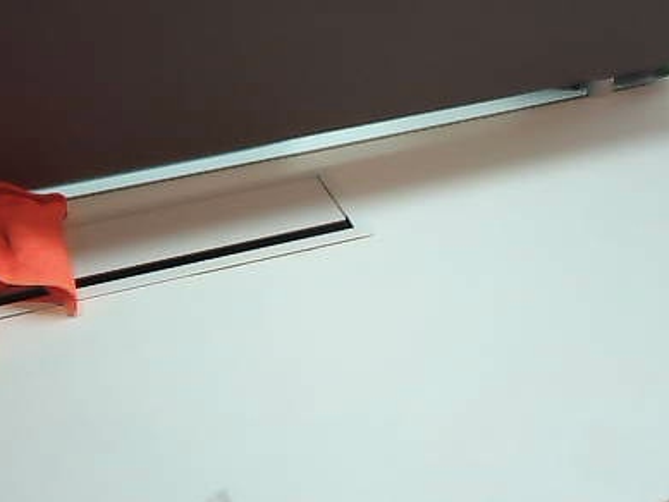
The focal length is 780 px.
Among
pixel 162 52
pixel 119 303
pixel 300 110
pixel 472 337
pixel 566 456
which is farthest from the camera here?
pixel 300 110

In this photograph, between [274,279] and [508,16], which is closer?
[274,279]

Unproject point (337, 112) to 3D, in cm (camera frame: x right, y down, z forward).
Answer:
(0.3, -12.3, 69.2)

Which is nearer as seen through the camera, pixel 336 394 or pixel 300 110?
pixel 336 394

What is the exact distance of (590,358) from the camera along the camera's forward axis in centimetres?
48.2

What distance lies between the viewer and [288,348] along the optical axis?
19.57 inches

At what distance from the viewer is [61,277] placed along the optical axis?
1.777 feet

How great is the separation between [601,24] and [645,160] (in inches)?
5.77

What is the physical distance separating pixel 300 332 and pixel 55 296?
180 mm

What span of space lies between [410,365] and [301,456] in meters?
0.095

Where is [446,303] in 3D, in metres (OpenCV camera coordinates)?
(0.075, 0.035, 0.531)

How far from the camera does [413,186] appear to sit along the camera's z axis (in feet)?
2.172

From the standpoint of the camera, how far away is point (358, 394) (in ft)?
1.514

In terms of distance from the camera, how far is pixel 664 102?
78.0 cm

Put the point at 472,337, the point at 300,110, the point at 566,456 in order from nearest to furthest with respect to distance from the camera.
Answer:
the point at 566,456, the point at 472,337, the point at 300,110

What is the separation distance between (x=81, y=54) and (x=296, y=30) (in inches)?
6.77

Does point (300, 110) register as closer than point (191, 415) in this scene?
No

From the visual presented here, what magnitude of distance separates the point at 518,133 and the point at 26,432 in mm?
504

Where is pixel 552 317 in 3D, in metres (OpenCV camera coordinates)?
(0.141, 0.043, 0.515)

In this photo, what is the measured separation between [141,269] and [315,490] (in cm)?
24.3

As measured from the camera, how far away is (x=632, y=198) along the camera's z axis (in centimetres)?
63.2

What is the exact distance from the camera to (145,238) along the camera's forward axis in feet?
2.002

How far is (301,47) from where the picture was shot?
645 millimetres
